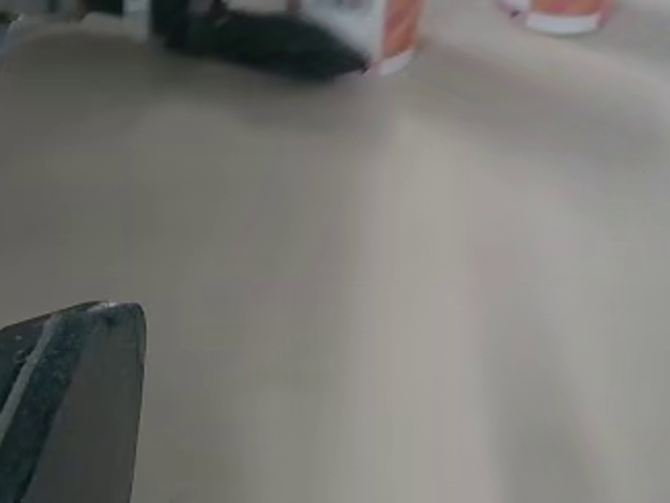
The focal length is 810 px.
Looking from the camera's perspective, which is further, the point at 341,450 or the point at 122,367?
the point at 341,450

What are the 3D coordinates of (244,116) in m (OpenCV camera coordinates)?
(-0.041, -0.061, 0.363)

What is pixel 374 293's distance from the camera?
0.28 meters

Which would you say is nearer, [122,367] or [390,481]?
[122,367]

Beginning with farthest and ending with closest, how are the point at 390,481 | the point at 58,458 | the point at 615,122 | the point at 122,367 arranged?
the point at 615,122, the point at 390,481, the point at 122,367, the point at 58,458

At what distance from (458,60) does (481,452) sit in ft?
0.76

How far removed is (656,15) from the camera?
0.45m

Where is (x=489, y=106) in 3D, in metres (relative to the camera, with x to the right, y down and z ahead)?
(0.072, -0.067, 0.373)

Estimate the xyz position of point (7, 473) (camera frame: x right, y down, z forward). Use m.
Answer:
(-0.025, 0.017, 0.062)

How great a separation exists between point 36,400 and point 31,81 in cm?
35.2

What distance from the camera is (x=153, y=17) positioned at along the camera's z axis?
38.7 centimetres

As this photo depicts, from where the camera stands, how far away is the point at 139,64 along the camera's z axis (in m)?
0.40

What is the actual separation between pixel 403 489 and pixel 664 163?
197 millimetres

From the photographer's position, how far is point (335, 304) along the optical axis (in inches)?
10.85

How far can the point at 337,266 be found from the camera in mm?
290

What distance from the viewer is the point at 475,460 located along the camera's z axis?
0.23 metres

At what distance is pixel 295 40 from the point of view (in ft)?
1.23

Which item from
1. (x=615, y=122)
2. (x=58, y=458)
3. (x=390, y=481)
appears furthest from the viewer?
(x=615, y=122)

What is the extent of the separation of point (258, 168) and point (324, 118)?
1.82 inches

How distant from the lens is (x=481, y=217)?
1.026 feet

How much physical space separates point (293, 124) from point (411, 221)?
82 mm

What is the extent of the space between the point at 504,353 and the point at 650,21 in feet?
0.87

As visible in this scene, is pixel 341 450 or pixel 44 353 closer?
pixel 44 353
